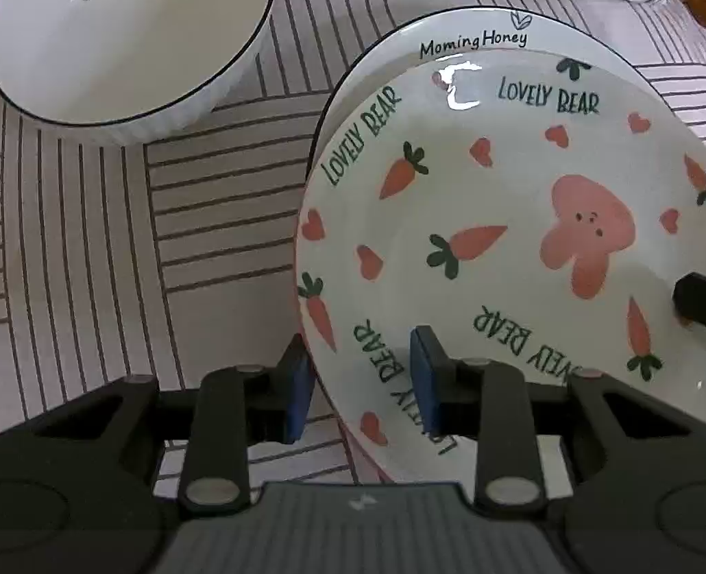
Please give distance of the Morning Honey plate at 473,38 from the ribbed bowl at 127,20. Tell me briefly. -> Close to 16.2 centimetres.
Determine whether the surface at 88,237 is positioned at a distance of less than 26 centimetres from the camera. -> yep
Looking at this photo, is the surface at 129,182 farther from the camera than the surface at 3,448? -> yep
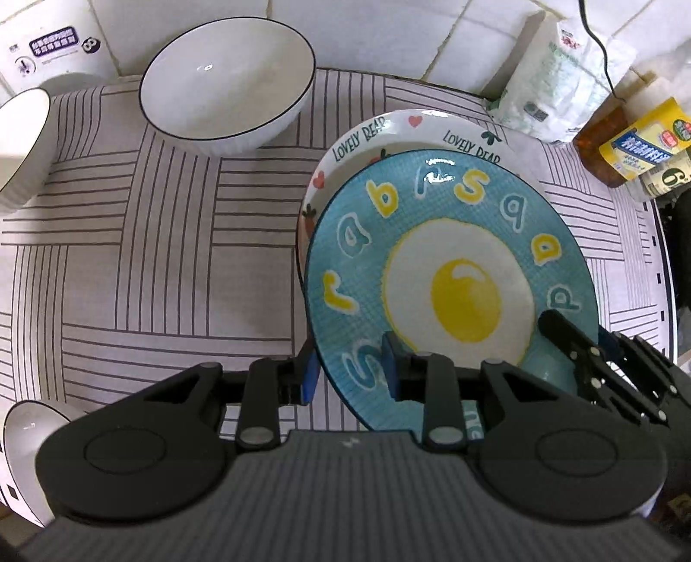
Please give distance of the striped cloth at 151,260 from the surface at 261,91. Tell me briefly. -> Close to 15.4 centimetres.
Determine whether the biggest at 227,82 is positioned at a distance of less than 50 centimetres from the camera. -> yep
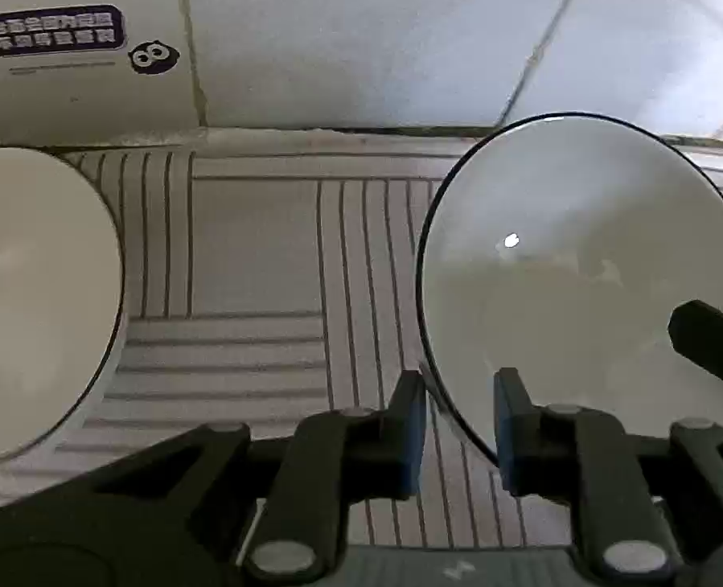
Please give distance of the striped mat at 256,261 from the surface at 141,2. Tell me briefly. -> Close to 11.8 centimetres.
Determine whether the striped mat at 256,261 is positioned at a distance of less than 20 centimetres from the camera. -> nope
